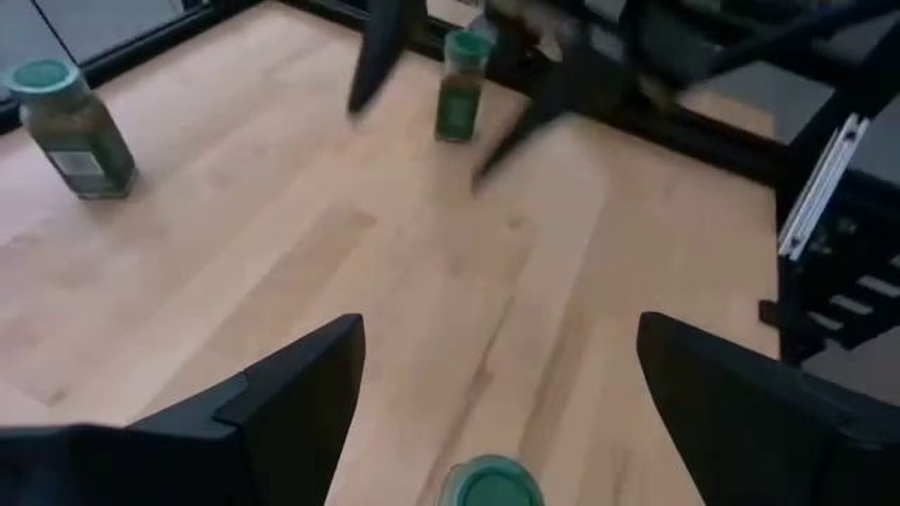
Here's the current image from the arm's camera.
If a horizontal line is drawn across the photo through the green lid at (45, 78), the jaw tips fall below it.
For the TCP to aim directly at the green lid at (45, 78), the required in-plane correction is 30.4 centimeters to the left and 6.6 centimeters up.
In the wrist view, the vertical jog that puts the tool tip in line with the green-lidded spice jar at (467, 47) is 9.7 centimeters up.
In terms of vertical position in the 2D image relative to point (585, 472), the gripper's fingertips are further up.
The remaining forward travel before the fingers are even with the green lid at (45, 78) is 25.1 centimeters.
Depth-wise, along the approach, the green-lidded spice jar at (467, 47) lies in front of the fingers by 38.8 centimeters.
